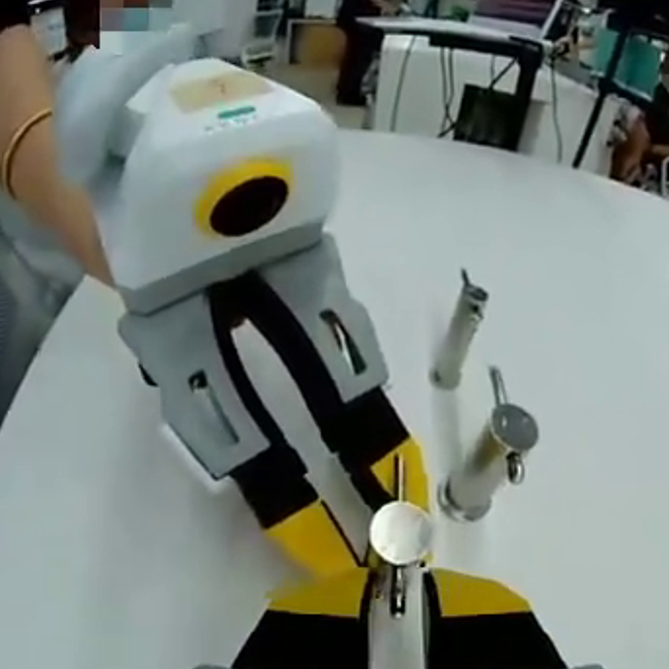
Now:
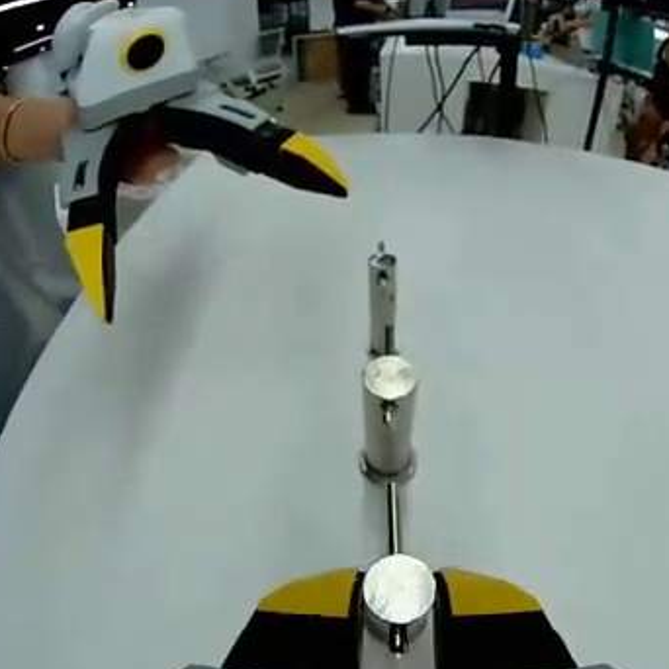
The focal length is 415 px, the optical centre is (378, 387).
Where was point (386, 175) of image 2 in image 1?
[409, 180]
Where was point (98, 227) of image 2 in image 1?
moved
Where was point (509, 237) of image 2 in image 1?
[536, 262]
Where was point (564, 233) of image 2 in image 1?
[584, 262]
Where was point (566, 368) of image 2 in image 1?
[597, 401]
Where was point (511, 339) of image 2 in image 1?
[548, 369]
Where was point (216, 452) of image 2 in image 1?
hidden
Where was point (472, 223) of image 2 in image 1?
[500, 243]
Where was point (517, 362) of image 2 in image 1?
[555, 393]
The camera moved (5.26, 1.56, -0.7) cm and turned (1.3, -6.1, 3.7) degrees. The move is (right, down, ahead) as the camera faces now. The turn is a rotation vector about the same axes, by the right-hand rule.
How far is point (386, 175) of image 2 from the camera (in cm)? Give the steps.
Match in image 1: (409, 180)
Lens distortion: too large to triangulate
Estimated depth: about 40.5 cm
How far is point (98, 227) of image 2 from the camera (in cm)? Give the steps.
Match in image 1: it moved, so can't triangulate
Estimated depth: about 14.5 cm
